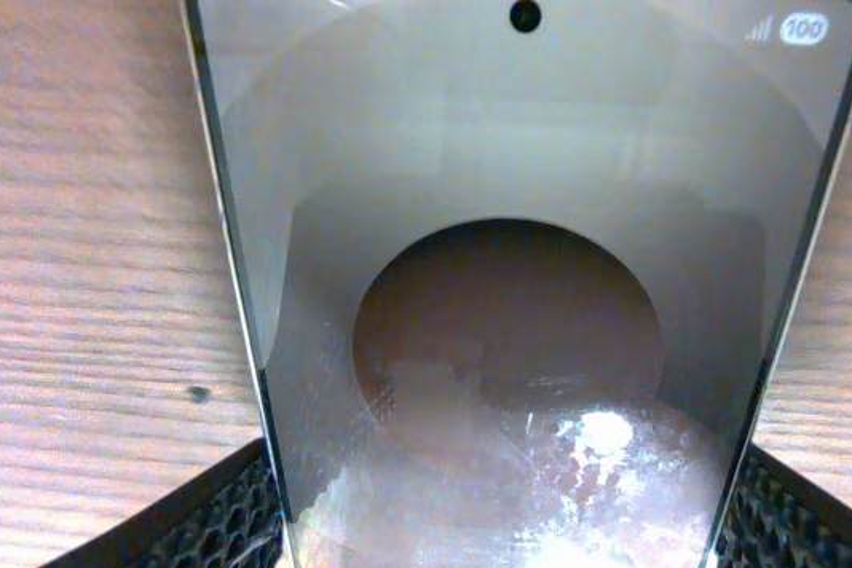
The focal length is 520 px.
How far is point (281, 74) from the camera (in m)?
0.072
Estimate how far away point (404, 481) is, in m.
0.096
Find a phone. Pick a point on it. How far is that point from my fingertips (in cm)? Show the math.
Where the fingertips would meet: pixel (497, 471), depth ≈ 9.5 cm
Phone: pixel (525, 174), depth ≈ 7.7 cm
Ahead = object depth - fingertip depth = 7.7 - 9.5 = -1.8 cm
Right of the fingertips ≈ 0.4 cm
Down from the fingertips ≈ -5.0 cm
Straight-line distance = √(ahead² + right² + down²) = √((-1.8)² + 0.4² + (-5.0)²) = 5.3 cm
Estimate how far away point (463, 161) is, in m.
0.076
